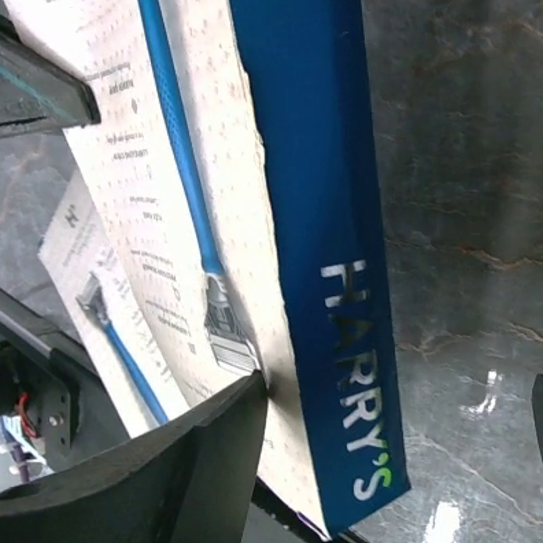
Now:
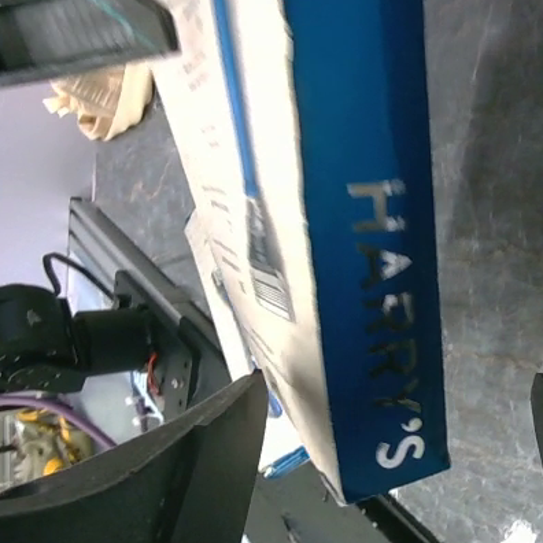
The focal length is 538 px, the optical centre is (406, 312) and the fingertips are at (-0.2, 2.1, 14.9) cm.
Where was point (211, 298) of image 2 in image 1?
[81, 324]
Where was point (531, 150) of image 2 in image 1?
[384, 142]
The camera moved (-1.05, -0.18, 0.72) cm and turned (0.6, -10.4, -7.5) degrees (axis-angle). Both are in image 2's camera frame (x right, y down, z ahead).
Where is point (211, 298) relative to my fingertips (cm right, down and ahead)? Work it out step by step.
In image 1: (81, 324)
Lens distortion: small
Corrected for the turn = (81, 324) rotated by (-0.6, 10.4, 7.5) degrees = (203, 295)
Shift in x = 203 − 211 = -8 px, too small to triangulate
Estimated depth ≈ 37.7 cm
Right of the camera = (x − centre x) × depth ÷ focal length = (211 − 406) × 37.7 ÷ 538 = -13.7 cm
Down from the camera = (y − centre y) × depth ÷ focal length = (298 − 312) × 37.7 ÷ 538 = -1.0 cm
From the fingertips = (right, down, depth) − fingertips = (-13.7, -1.0, 37.7) − (-0.2, 2.1, 14.9) = (-13.5, -3.1, 22.8) cm
Is that point where the fingertips would close? no
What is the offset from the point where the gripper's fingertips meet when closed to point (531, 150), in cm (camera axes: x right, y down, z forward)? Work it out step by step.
In image 1: (384, 142)
Lens distortion: small
Corrected for the turn = (384, 142) rotated by (-0.6, 10.4, 7.5) degrees = (504, 151)
Shift in x = 504 − 531 = -27 px
Pixels from centre = 504 − 406 = 98 px
Depth = (focal length × move right − pixels from centre × move ahead) ÷ shift = (538 × (-1.05) − 98 × 0.72) ÷ (-27) = (-564.9 − 70.56) ÷ (-27) = -635.46 ÷ (-27) = 23.5 cm
Right of the camera = (x − centre x) × depth ÷ focal length = (531 − 406) × 23.5 ÷ 538 = 5.5 cm
Down from the camera = (y − centre y) × depth ÷ focal length = (150 − 312) × 23.5 ÷ 538 = -7.1 cm
From the fingertips = (right, down, depth) − fingertips = (5.5, -7.1, 23.5) − (-0.2, 2.1, 14.9) = (5.7, -9.2, 8.6) cm
Is that point where the fingertips would close? no
